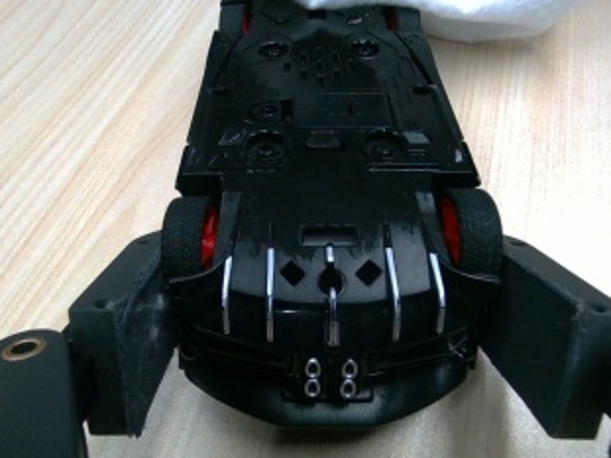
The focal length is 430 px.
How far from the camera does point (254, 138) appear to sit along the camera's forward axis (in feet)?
0.300

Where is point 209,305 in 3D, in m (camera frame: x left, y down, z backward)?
(0.017, 0.013, -0.074)

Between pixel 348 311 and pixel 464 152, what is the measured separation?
43 millimetres

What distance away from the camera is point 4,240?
0.144 meters

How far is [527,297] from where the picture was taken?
7.4 cm

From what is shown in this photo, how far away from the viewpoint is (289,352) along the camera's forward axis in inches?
2.89

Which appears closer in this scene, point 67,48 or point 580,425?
point 580,425

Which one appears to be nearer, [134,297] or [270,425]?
[134,297]

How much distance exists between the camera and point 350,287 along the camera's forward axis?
0.230 ft

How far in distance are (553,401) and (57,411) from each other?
0.071 meters

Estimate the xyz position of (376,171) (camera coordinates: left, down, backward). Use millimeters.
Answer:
(-14, -11, -85)

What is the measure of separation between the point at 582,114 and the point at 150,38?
182 millimetres

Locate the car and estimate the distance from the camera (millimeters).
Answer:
(327, 189), 82 millimeters

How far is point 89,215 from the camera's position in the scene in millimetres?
145

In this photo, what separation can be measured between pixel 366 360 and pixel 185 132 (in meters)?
0.120

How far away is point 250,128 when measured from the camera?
93 millimetres

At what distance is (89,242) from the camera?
0.457ft
